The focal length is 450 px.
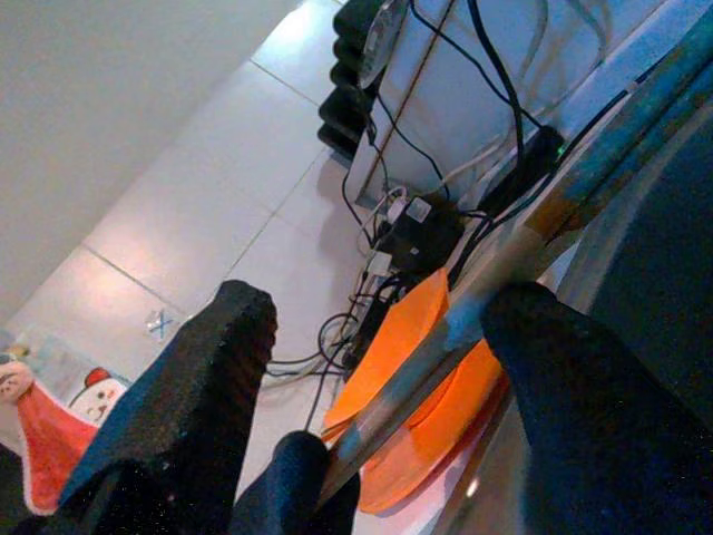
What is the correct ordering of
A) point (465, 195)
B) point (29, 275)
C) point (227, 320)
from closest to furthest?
point (227, 320) < point (465, 195) < point (29, 275)

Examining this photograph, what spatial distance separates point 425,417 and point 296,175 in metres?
0.691

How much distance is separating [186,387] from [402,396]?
5.8 centimetres

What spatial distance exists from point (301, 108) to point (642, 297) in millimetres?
866

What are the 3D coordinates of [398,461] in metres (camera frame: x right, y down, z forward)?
(0.038, 0.166, 0.366)

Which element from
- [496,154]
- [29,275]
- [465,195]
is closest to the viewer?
[496,154]

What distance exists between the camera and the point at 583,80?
0.436 metres

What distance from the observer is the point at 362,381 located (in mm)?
483

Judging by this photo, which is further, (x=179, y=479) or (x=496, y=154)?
(x=496, y=154)

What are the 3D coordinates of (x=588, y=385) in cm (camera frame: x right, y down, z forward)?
(3.7, 1.9, 6.8)

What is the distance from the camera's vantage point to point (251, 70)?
3.307 feet

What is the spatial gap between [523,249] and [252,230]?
0.877 meters

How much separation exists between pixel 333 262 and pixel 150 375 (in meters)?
0.862

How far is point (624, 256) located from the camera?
27.3cm

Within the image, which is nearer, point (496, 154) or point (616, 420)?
point (616, 420)

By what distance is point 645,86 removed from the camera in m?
0.081

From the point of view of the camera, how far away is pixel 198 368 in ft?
0.220

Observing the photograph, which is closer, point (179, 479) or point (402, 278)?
point (179, 479)

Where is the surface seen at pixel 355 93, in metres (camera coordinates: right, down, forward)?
(0.007, -0.275, 0.731)

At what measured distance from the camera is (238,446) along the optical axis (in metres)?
0.069

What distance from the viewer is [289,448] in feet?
0.395

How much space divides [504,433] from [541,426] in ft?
0.666

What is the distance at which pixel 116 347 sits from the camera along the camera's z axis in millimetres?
872
